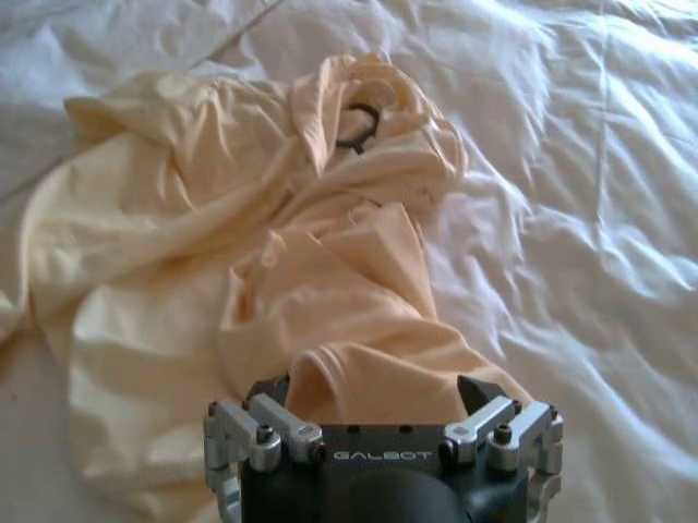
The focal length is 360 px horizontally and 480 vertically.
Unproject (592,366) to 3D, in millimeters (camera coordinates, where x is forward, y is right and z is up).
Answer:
(330, 225, -69)

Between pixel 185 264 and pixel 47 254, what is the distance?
0.121 meters

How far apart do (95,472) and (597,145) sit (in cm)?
65.5

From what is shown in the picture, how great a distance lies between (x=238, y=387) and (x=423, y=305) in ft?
0.575

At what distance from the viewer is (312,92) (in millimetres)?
508

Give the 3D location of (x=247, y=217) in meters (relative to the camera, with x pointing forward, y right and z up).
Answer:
(0.422, -0.127, 0.046)

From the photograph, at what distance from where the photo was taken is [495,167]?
49.7 cm

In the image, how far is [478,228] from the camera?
422mm

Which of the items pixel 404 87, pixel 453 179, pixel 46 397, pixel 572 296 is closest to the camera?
pixel 46 397

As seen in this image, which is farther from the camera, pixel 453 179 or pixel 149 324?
pixel 453 179

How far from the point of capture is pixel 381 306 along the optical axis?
30.8cm

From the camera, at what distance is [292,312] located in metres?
0.305

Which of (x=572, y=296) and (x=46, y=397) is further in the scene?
(x=572, y=296)

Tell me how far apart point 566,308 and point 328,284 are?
0.816ft

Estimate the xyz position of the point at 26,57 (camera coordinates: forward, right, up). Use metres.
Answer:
(0.467, -0.433, 0.210)

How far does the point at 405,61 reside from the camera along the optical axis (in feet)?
2.110

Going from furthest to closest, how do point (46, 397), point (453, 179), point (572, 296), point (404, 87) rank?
point (404, 87) → point (453, 179) → point (572, 296) → point (46, 397)

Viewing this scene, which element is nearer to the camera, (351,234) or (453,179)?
(351,234)

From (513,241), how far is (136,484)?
401 mm

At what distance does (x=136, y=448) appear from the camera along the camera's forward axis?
26.0 cm

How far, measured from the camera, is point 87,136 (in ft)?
1.511

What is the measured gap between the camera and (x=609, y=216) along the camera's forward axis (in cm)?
44.6

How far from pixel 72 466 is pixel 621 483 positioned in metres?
0.423
